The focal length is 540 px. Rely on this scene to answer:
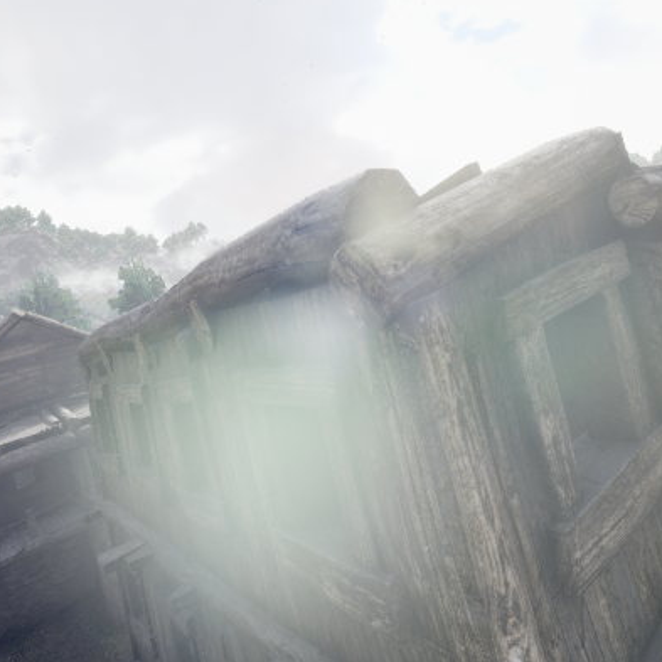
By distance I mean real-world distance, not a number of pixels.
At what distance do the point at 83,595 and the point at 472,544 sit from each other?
18485 mm

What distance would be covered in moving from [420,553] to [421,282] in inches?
51.6

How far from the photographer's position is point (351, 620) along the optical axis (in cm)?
354

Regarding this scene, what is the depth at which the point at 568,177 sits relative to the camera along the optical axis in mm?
3168

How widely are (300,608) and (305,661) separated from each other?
0.31 m

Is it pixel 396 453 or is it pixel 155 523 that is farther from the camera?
pixel 155 523

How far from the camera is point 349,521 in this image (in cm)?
313

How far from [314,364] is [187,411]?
3.16m

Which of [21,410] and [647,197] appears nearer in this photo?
[647,197]

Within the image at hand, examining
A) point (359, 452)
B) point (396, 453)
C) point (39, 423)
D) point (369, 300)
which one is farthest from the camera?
point (39, 423)

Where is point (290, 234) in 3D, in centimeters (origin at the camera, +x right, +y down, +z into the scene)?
(-22, -55, 300)

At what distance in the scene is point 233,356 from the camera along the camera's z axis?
416 centimetres

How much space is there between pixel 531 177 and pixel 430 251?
3.23 ft

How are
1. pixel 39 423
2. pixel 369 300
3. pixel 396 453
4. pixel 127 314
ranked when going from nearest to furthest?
pixel 369 300 → pixel 396 453 → pixel 127 314 → pixel 39 423

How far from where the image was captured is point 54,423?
16202mm

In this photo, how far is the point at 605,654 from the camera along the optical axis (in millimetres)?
2918

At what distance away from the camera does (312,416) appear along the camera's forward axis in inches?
155

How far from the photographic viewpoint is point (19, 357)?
17730 mm

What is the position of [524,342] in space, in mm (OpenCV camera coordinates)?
(1029, 52, 2823)

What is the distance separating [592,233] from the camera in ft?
11.1

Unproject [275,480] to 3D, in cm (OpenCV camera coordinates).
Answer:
(-38, 102, 393)

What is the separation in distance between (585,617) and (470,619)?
2.64ft

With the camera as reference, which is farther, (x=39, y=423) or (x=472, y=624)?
(x=39, y=423)
